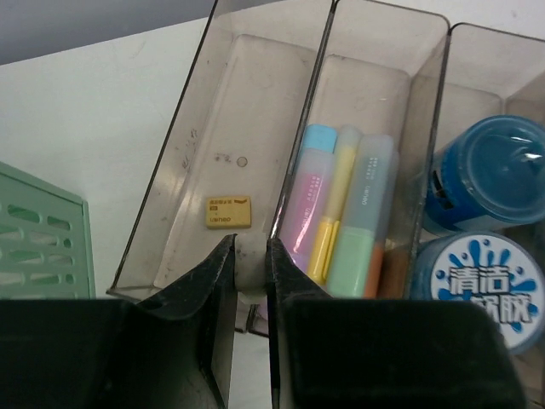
Q1. How long is the yellow block please? A rough figure will do.
A1. Around 3 centimetres long.

Q2. How far from the camera would you say the yellow block is? A rough figure will do.
A2. Estimated at 24 centimetres.

Q3. How wide do my fingers need to spread to hold the yellow block? A rough figure will do.
A3. Just about 2 centimetres.

